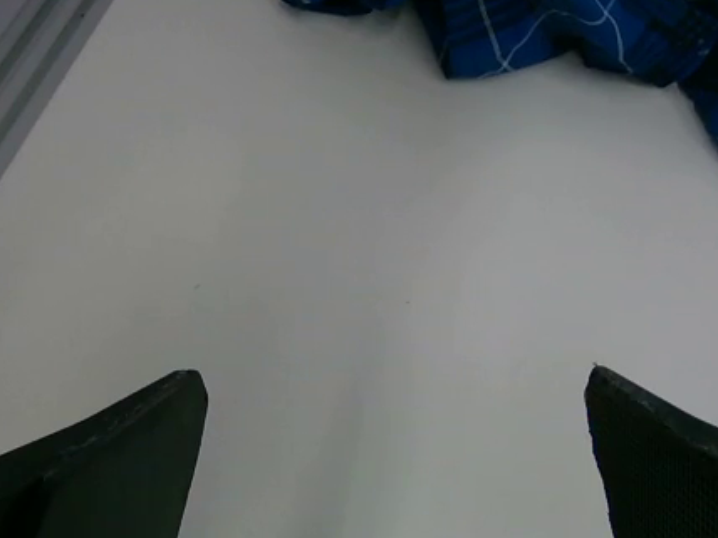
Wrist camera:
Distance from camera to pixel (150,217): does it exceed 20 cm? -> Yes.
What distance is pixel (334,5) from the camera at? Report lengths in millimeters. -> 530 mm.
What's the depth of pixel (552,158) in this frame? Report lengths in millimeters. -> 525 mm.
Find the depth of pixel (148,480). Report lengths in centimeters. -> 11.6 cm.
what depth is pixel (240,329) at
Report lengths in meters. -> 0.409 m.
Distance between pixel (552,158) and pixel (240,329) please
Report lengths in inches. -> 11.3 in.
